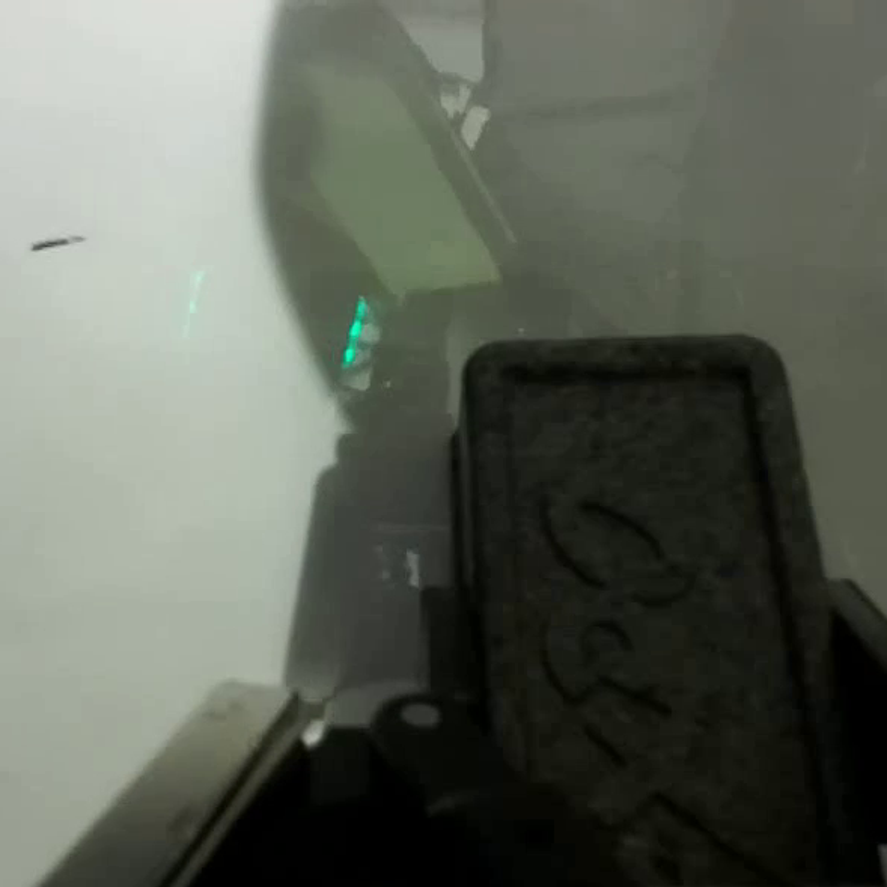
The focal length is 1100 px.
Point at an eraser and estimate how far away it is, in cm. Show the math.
Location: (637, 452)
Edges: (466, 651), (829, 586)
Apparent size = sqrt((829 - 466)^2 + (651 - 586)^2) = 369 px
Physical size: about 5.1 cm
Depth = focal length * physical size / apparent size = 1100 * 5.1 / 369 = 15.2 cm
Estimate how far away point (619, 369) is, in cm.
16.9
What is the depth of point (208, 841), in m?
0.100
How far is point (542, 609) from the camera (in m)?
0.153
